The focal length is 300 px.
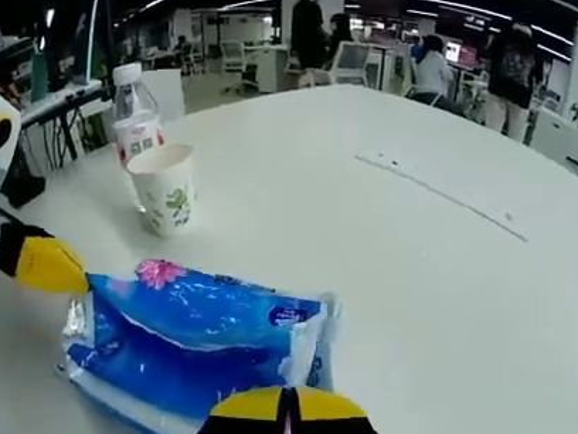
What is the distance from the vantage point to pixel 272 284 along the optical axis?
246 millimetres

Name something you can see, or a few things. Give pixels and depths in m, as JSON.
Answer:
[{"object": "flatter packet", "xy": [189, 343], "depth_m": 0.136}, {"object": "wide bare tabletop", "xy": [455, 280], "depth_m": 0.250}, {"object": "cup", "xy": [166, 187], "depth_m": 0.262}]

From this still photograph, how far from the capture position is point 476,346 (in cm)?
18.9

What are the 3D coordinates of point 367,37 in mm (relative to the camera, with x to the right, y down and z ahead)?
(966, -2260, 3163)

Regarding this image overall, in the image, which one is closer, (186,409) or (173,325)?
(186,409)

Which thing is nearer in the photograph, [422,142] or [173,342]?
[173,342]

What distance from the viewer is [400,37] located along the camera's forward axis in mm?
2951

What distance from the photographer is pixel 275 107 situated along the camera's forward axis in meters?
0.73

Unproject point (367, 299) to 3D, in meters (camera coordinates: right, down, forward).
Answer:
(0.065, 0.067, 0.233)

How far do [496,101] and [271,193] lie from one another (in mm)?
2609

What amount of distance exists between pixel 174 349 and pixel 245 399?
6.6 centimetres

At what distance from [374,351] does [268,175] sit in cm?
28.0

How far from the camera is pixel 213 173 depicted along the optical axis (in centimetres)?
41.6

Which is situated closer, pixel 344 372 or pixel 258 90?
pixel 344 372

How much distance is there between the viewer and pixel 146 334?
0.15 meters

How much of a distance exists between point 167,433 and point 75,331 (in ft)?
0.31

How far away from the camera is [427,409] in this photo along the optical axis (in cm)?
15.2

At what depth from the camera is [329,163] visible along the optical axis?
443 mm
